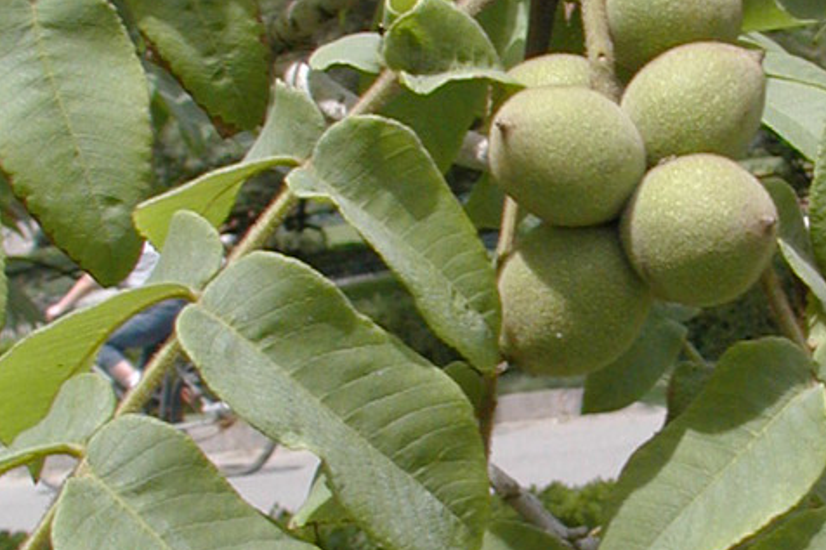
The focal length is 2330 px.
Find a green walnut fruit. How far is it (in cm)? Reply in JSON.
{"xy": [568, 302], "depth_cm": 64.2}
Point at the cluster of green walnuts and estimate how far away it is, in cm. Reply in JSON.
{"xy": [634, 170], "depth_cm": 63.9}
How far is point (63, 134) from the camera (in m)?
0.643
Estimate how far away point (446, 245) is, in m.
0.595
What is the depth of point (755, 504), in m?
0.592
